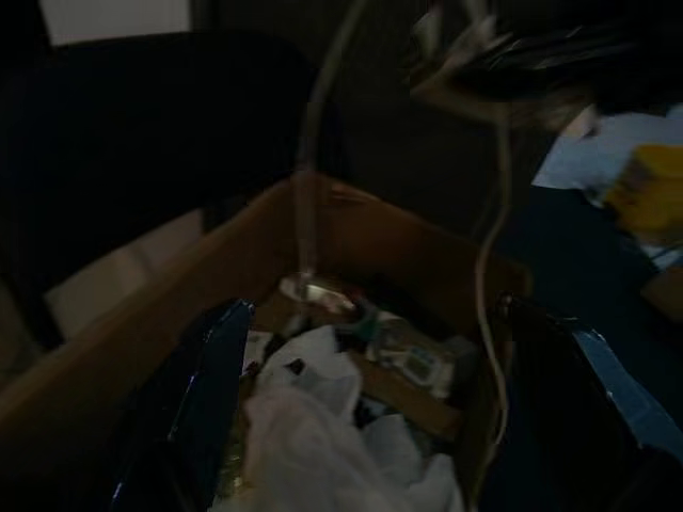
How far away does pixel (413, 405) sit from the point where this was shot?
18 in
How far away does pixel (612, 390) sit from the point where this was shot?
3 in
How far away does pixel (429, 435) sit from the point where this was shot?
17 in
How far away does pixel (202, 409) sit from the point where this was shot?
3 in
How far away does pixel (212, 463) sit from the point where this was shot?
3 in
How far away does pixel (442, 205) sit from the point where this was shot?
33 in
